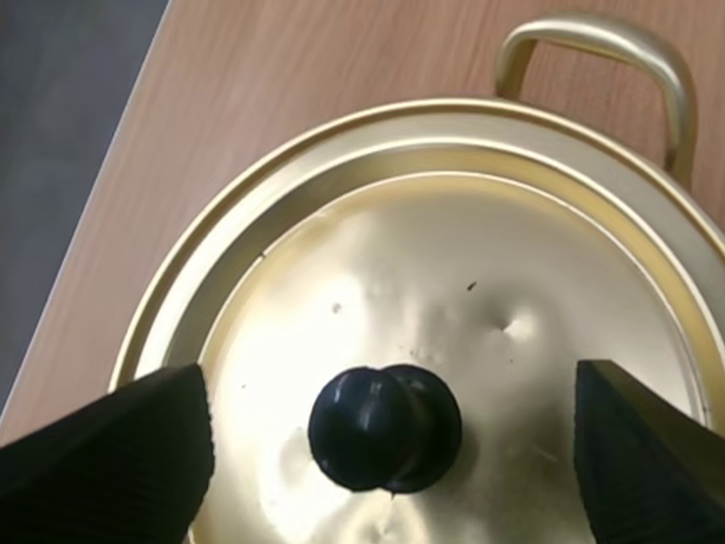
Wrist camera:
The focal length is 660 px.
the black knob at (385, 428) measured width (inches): 1
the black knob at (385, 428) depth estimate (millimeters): 124
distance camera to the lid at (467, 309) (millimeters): 156
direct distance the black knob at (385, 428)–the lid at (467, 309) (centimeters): 4
